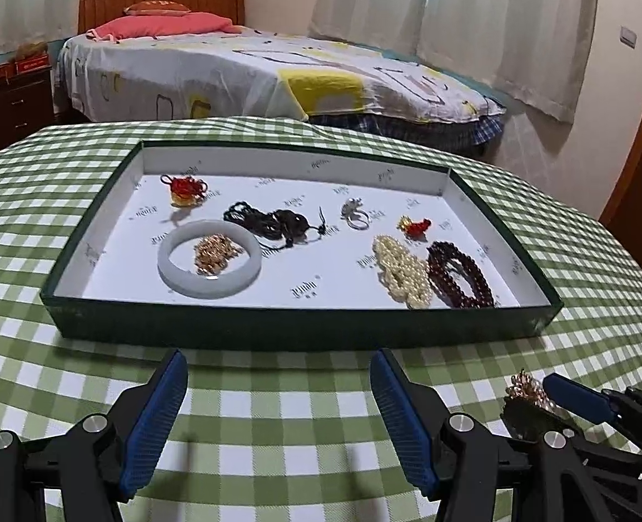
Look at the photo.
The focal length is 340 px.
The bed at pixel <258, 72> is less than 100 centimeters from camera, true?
Yes
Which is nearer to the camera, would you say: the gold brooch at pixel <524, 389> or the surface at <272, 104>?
gold brooch at pixel <524, 389>
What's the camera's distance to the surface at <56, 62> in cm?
142.9
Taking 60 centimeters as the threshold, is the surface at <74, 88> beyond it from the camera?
Yes
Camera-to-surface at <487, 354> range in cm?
20.5
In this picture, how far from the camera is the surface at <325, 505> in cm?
11.9
